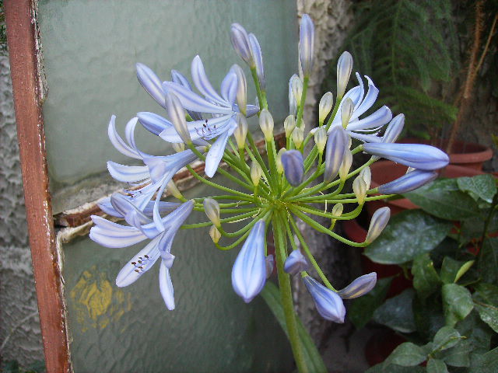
quick q: the glossy leaf at (406, 238) under 1000 mm from the cam?
Options: No | Yes
Yes
Find the distance between the agapanthus flower at (139, 235) and the camera.
Options: 168 mm | 42 mm | 84 mm | 336 mm
336 mm
Between point (401, 67) and the frosted glass panel at (159, 328), which is further from where the shot was taken?
Options: point (401, 67) | the frosted glass panel at (159, 328)
point (401, 67)
